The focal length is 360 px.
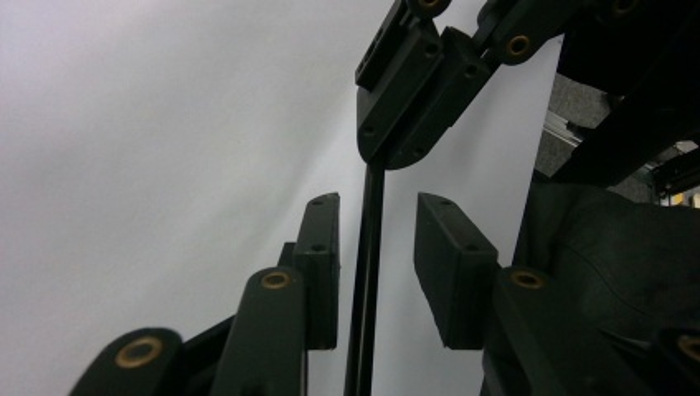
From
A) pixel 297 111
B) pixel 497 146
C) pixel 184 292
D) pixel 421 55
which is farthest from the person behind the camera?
pixel 497 146

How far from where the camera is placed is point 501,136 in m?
0.204

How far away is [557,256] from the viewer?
245mm

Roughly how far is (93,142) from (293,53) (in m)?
0.101

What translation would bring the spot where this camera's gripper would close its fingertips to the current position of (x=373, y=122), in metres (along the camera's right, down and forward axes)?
(-0.003, -0.030, -0.008)

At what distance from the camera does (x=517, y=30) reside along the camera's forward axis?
0.087 metres

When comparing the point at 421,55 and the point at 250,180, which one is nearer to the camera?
the point at 421,55

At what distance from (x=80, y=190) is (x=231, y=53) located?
0.304 feet

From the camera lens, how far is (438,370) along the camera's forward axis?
0.140 metres

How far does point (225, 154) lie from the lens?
15.4 centimetres

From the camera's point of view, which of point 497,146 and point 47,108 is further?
point 497,146

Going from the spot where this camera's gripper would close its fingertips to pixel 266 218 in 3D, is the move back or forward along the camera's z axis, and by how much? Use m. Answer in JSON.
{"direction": "forward", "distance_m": 0.033}

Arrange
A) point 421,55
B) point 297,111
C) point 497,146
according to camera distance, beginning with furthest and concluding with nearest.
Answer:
1. point 497,146
2. point 297,111
3. point 421,55

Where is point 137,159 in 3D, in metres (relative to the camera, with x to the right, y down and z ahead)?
(-0.085, -0.016, 0.143)

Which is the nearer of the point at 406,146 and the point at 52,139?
the point at 406,146

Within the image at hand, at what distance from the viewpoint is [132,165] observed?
0.463ft

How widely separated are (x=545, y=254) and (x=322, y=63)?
199mm

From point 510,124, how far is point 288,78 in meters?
0.130

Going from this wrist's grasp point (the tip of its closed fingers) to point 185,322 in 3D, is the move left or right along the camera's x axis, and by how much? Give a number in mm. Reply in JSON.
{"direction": "left", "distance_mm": 66}

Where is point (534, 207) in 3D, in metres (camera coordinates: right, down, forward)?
(0.142, 0.007, 0.276)

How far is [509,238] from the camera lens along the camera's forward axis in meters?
0.177

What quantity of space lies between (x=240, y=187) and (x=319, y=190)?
3.4cm

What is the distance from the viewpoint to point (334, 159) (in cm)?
16.7

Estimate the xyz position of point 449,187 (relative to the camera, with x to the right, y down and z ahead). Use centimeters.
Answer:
(5.0, -0.5, 17.9)

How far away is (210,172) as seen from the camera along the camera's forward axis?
14.8 centimetres

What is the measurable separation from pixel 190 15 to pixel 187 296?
5.54 inches

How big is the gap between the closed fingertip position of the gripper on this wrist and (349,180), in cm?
5.4
